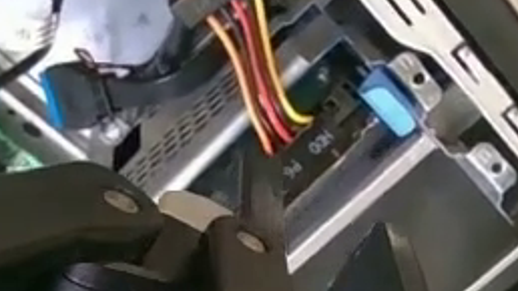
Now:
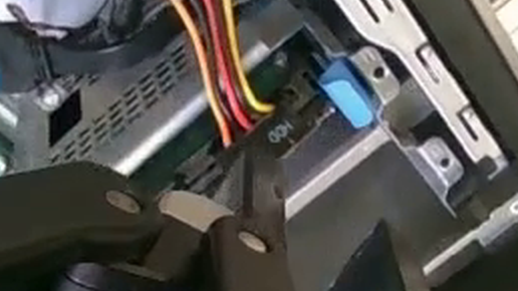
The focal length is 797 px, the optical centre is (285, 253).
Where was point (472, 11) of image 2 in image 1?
[508, 6]
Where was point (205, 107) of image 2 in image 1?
[248, 123]
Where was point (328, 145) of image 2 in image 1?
[374, 157]
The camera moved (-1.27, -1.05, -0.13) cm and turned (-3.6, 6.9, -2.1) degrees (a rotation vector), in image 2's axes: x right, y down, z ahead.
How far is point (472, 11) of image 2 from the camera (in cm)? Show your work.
Match in image 1: (508, 6)
Lens distortion: small
With the camera's turn undone = (508, 6) rotated by (3.6, -6.9, 2.1) degrees = (421, -36)
Parallax in x = 421 − 472 = -51 px
Pixels from centre = 421 − 285 = 136 px
Depth = (focal length × move right − pixels from centre × move ahead) / parallax = (797 × (-1.27) − 136 × (-0.13)) / (-51) = (-1012.19 − (-17.68)) / (-51) = -994.51 / (-51) = 19.5 cm
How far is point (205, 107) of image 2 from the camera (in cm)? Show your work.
Match in image 1: (248, 123)
Lens distortion: small
With the camera's turn undone = (248, 123) rotated by (3.6, -6.9, 2.1) degrees = (156, 66)
Parallax in x = 156 − 205 = -49 px
Pixels from centre = 156 − 285 = -129 px
Depth = (focal length × move right − pixels from centre × move ahead) / parallax = (797 × (-1.27) − (-129) × (-0.13)) / (-49) = (-1012.19 − 16.77) / (-49) = -1028.96 / (-49) = 21.0 cm
